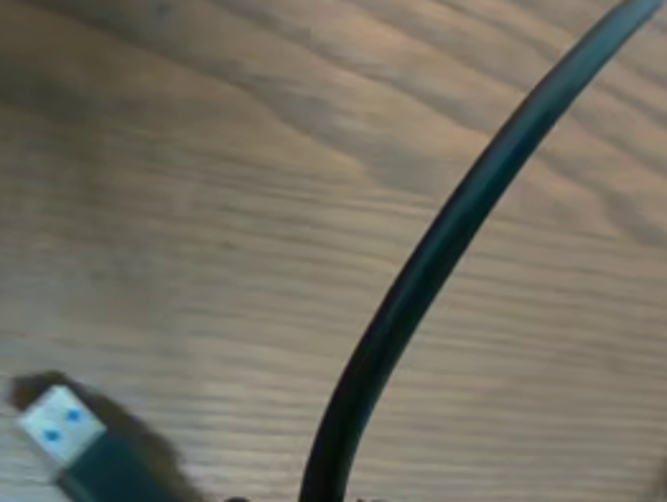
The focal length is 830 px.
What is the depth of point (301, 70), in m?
0.18
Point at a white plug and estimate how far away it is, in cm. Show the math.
Position in the image: (59, 419)
Endpoints: (36, 401), (85, 449)
Size in the image = √((85 − 36)² + (449 − 401)²) = 69 px
Actual size ≈ 1.3 cm
Distance = focal length × actual size ÷ size in the image = 830 × 1.3 ÷ 69 = 15.6 cm
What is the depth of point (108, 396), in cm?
16.6
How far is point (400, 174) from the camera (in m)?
0.20
